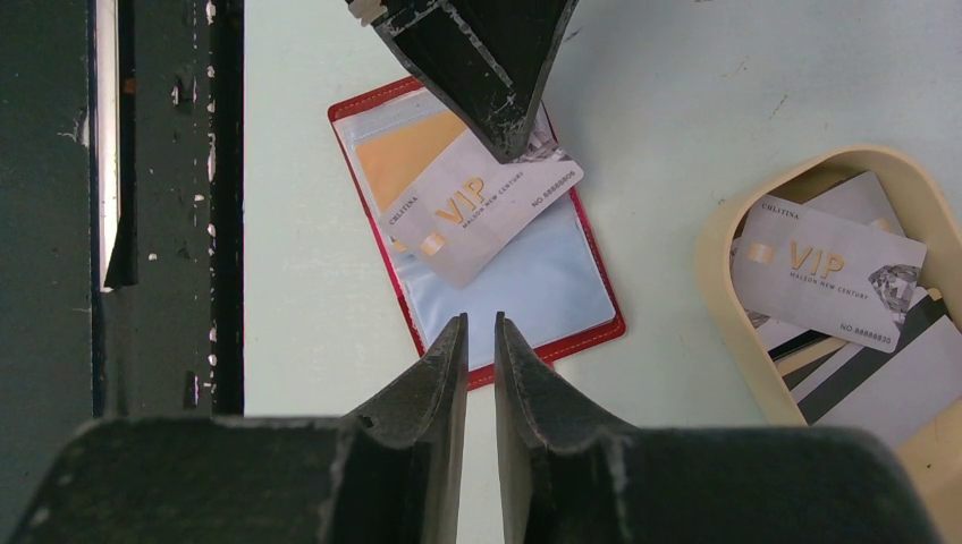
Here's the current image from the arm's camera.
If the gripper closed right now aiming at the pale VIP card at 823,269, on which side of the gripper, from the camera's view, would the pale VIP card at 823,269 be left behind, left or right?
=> right
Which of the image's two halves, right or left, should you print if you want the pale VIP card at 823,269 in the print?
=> right
